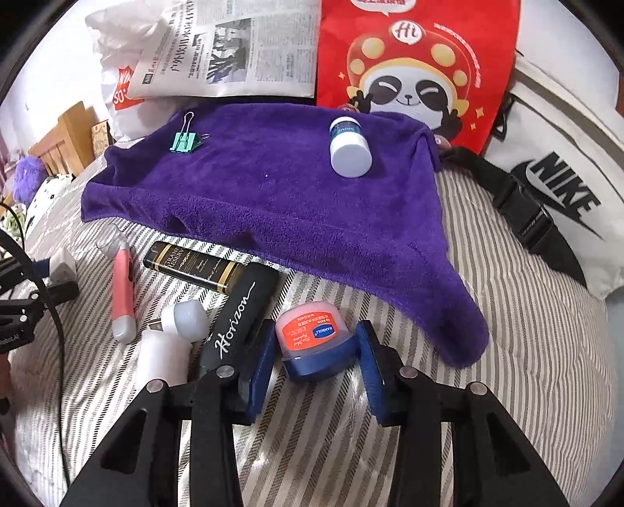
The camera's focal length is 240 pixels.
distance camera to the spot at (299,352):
10 cm
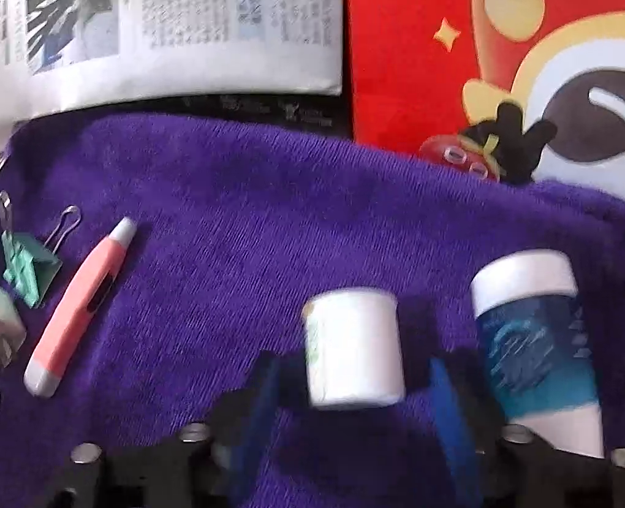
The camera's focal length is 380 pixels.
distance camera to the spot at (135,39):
12 cm
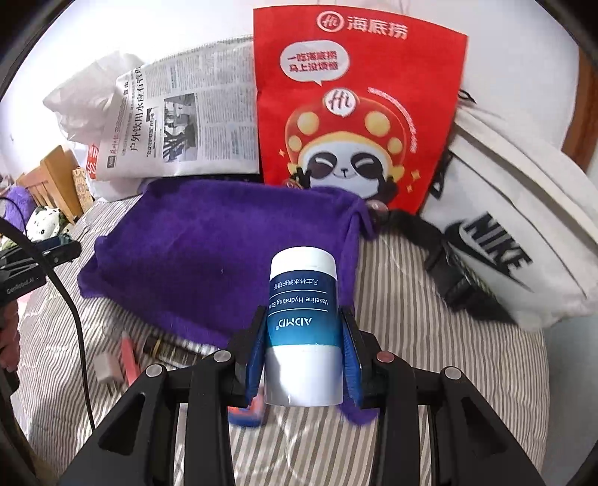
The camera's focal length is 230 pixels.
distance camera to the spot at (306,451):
14 cm
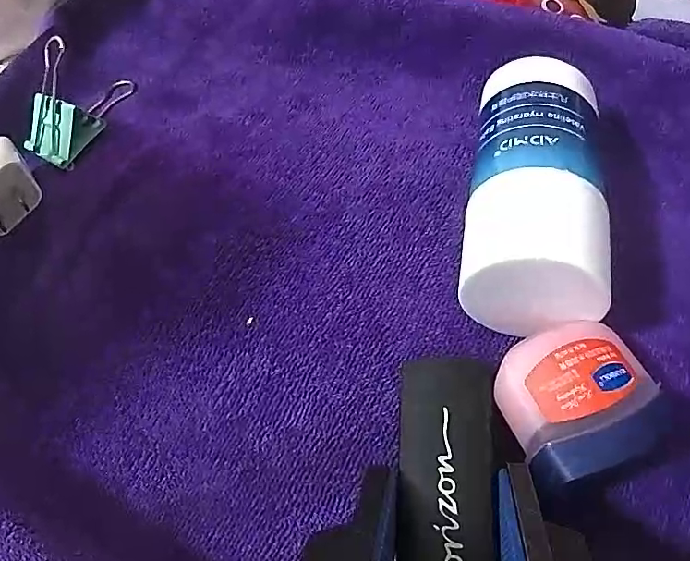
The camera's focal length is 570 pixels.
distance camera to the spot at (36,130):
22 cm
